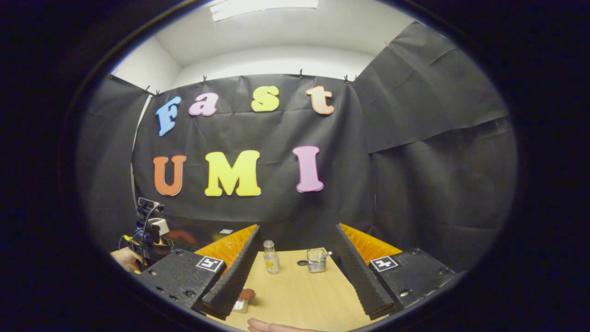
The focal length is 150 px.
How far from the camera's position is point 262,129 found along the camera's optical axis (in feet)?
2.932

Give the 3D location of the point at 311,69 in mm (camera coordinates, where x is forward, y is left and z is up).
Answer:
(1041, -138, 1025)

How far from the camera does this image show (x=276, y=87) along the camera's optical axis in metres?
0.952

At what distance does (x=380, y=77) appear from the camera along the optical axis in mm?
685

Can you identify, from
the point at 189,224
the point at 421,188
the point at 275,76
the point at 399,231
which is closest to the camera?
the point at 421,188

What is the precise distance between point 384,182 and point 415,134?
0.366m

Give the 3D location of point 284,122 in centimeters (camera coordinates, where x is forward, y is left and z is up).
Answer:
(91.9, 7.5, 34.6)

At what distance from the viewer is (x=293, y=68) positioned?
3.382 ft

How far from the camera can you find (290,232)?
81.5 cm

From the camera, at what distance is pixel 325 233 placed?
83.6 cm

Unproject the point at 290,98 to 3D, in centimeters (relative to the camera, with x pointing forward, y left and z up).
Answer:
(95.7, 4.3, 58.1)

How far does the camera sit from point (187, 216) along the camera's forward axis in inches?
28.06

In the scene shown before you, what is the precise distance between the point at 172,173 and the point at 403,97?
150.5 centimetres

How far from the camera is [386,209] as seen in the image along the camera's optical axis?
27.76 inches

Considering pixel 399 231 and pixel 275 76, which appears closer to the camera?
pixel 399 231

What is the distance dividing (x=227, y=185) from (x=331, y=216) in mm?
667

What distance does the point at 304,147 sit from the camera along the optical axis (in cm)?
89.2

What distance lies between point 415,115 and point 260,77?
111.5cm

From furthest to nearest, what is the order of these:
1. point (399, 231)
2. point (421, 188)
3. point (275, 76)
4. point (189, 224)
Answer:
point (275, 76) > point (189, 224) > point (399, 231) > point (421, 188)

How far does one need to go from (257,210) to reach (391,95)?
1119mm

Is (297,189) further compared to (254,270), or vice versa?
(297,189)

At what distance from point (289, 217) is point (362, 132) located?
0.792m
